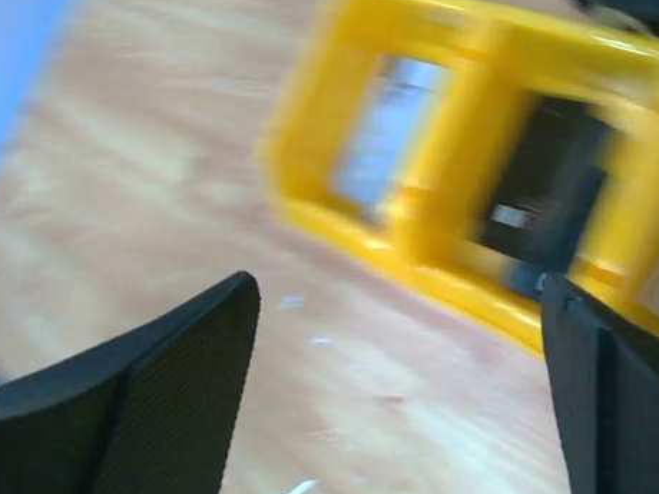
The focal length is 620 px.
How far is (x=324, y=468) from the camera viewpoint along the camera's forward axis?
0.447 metres

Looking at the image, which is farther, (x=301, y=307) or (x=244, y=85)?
(x=244, y=85)

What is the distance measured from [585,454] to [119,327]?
1.806ft

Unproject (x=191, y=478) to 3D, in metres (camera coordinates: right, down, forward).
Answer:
(-0.023, 0.039, 0.111)

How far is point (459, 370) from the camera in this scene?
400 millimetres

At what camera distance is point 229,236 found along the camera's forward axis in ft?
1.778

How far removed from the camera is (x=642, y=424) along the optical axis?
75 millimetres

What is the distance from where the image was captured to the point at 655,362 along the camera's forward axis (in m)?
0.085

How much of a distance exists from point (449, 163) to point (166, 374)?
0.285 meters

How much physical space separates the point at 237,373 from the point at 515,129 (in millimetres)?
309

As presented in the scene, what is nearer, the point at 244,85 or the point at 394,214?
the point at 394,214

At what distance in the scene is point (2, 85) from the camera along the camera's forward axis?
0.771 metres

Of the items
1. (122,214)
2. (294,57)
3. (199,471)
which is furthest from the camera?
(122,214)

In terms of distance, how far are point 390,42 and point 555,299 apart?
14.23 inches

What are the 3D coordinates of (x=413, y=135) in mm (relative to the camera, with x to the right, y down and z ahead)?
(61, -81, 438)

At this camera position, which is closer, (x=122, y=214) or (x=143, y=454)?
(x=143, y=454)

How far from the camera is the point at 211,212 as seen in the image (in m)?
0.560

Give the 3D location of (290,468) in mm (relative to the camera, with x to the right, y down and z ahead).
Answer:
(-26, 159, 463)

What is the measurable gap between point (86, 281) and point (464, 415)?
1.350 feet

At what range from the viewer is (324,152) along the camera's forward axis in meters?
0.459

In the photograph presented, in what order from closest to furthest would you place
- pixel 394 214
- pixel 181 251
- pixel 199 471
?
pixel 199 471
pixel 394 214
pixel 181 251

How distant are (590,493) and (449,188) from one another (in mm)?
282

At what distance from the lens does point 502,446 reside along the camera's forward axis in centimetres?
37.5
